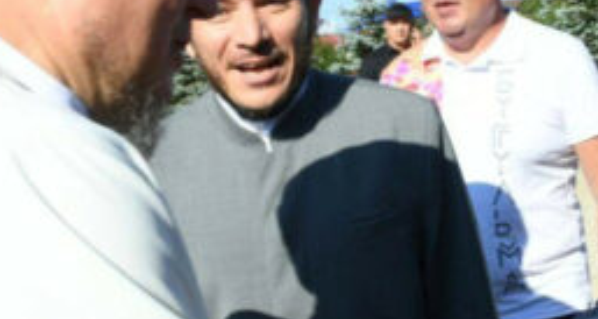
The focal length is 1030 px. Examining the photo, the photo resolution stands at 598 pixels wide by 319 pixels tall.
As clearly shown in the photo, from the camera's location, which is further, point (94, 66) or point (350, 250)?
point (350, 250)

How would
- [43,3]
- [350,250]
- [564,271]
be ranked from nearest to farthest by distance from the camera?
[43,3]
[350,250]
[564,271]

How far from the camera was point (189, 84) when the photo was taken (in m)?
21.7

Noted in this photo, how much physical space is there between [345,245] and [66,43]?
4.66ft

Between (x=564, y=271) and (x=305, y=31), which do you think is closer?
(x=305, y=31)

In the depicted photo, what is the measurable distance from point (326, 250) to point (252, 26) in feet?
2.11

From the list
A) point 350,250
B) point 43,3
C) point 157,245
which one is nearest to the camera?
point 157,245

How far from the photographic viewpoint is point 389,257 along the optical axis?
2758 millimetres

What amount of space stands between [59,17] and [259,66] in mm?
1446

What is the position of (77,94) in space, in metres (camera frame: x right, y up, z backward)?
(-0.31, 0.09, -1.48)

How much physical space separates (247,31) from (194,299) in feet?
5.40

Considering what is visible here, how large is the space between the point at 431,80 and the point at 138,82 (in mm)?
3146

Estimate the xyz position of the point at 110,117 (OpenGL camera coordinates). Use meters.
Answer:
(-0.28, 0.06, -1.56)

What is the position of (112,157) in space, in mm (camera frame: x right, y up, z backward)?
(-224, 3, -1254)

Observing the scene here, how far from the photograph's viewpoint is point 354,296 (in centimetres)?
272

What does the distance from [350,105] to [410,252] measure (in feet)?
1.48

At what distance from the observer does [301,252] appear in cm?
277

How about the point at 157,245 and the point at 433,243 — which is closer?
the point at 157,245

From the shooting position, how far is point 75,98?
57.6 inches

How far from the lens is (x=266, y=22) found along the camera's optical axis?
2.85 meters

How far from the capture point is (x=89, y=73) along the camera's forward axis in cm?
148

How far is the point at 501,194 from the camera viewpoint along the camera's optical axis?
4061mm

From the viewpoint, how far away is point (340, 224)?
9.01 ft
